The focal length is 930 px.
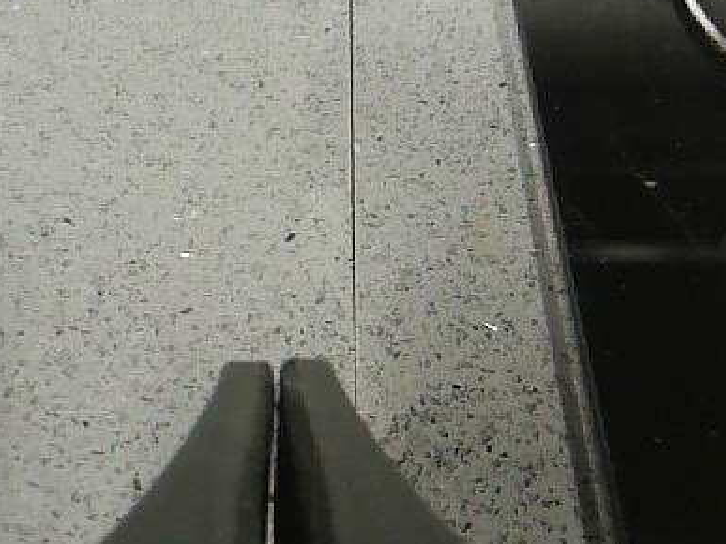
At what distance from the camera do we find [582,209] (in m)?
0.284

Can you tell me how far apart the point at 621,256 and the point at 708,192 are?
3.9 centimetres

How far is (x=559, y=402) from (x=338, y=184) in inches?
3.77

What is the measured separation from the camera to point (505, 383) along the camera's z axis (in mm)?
254

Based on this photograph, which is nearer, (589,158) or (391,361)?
(391,361)

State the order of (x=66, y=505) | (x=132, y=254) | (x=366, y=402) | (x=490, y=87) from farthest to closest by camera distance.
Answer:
(x=490, y=87)
(x=132, y=254)
(x=366, y=402)
(x=66, y=505)

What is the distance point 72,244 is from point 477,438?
0.132m

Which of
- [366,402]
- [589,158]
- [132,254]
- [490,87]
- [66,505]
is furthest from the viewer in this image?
[490,87]

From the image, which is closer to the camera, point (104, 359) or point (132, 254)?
point (104, 359)

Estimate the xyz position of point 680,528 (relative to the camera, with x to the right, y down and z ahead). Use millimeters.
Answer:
(72, 58, 226)

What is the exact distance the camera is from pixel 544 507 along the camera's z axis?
23.4 cm

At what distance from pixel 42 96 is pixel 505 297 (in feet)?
0.574

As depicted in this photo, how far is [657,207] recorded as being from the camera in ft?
0.935

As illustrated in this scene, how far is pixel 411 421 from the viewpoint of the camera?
246 mm

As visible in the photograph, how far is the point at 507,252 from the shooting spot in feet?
0.921

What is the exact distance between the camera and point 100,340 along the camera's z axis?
257 mm

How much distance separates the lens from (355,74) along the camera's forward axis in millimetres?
327

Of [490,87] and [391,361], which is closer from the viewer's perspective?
[391,361]

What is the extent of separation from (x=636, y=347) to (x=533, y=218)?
5.4 centimetres

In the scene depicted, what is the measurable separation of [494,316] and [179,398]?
0.091 meters

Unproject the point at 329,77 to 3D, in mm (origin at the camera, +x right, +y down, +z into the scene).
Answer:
(-12, -70, 326)

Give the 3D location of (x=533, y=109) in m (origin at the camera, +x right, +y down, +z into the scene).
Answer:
(0.058, -0.056, 0.318)

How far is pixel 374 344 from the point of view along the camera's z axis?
260 millimetres
